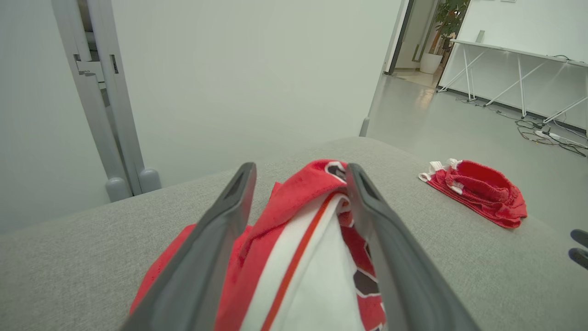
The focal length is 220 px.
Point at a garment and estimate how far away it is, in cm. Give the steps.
Position in the image: (470, 182)
Edges: (466, 205), (489, 167)
Apparent span = √((489 - 466)² + (205 - 167)²) = 44 px
True span ≈ 7.4 cm
Distance = focal length × true span / apparent span = 220 × 7.4 / 44 = 37.0 cm
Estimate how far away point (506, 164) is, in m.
1.524
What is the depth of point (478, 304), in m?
0.217
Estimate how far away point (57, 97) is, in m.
0.377
